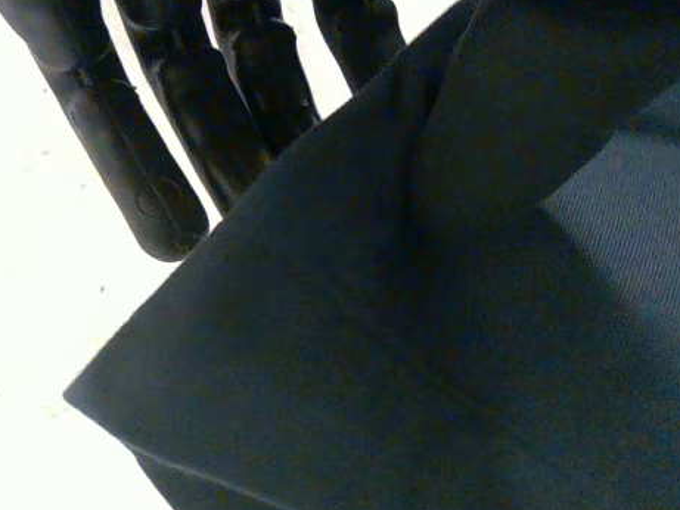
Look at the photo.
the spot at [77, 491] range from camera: 505 millimeters.
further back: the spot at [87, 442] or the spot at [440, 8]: The spot at [440, 8].
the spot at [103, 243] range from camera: 660 millimeters.
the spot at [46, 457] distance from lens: 593 millimeters.
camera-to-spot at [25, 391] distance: 651 millimeters.
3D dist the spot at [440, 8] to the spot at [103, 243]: 545 millimeters.
